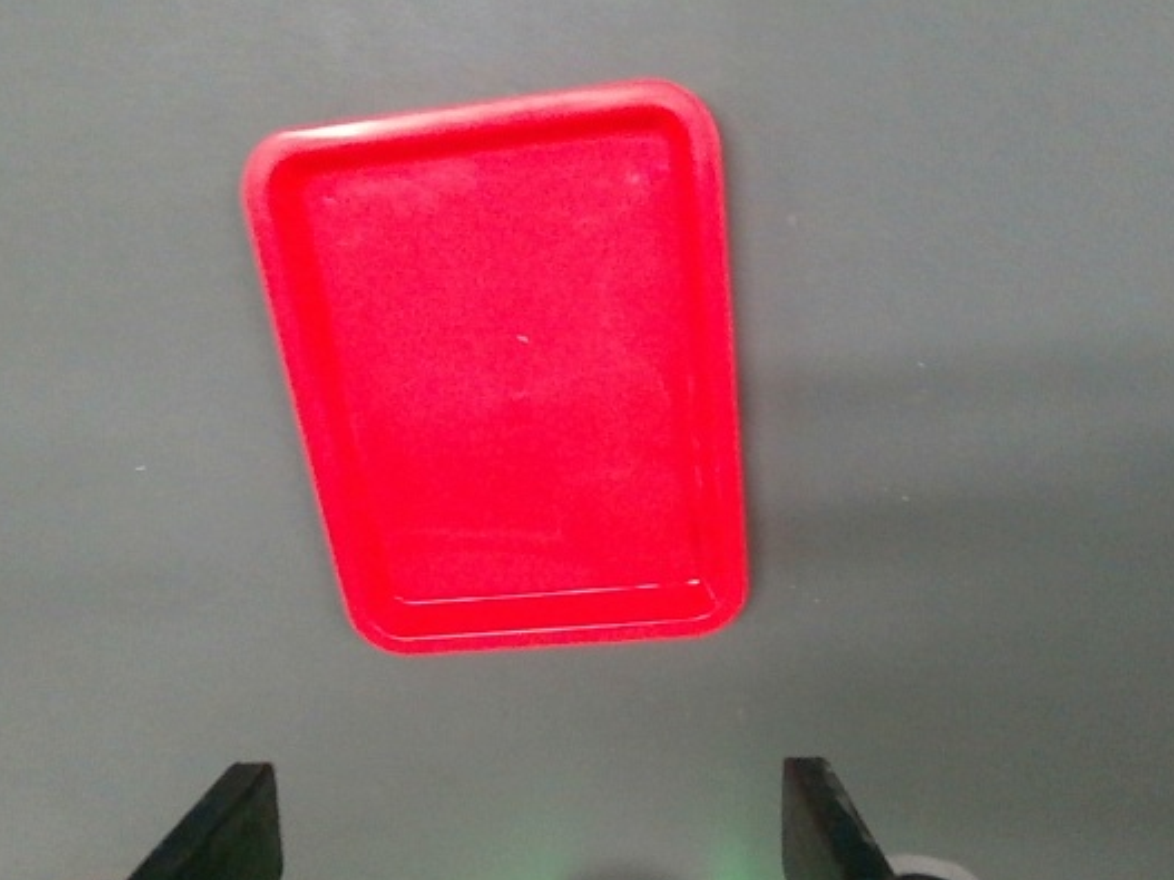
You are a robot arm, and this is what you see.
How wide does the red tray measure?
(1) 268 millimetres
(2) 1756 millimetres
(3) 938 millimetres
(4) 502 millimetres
(1) 268 millimetres
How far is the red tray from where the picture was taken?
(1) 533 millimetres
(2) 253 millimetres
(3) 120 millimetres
(1) 533 millimetres
